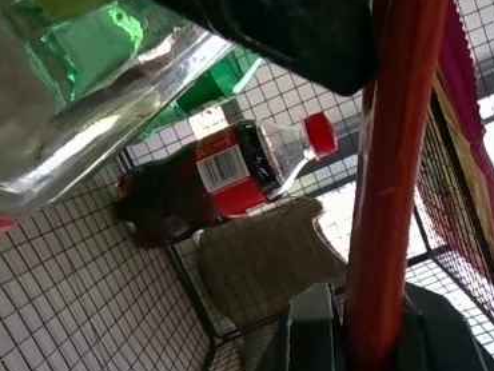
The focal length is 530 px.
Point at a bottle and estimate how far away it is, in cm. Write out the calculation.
Location: (234, 171)
Edge pixels: (123, 220), (332, 128)
Apparent size = √((332 - 123)² + (220 - 128)²) = 228 px
Actual size ≈ 15.3 cm
Depth = focal length × actual size / apparent size = 530 × 15.3 / 228 = 35.6 cm
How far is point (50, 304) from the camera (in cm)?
24.3
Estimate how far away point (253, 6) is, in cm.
6.1
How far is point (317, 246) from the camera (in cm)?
46.0
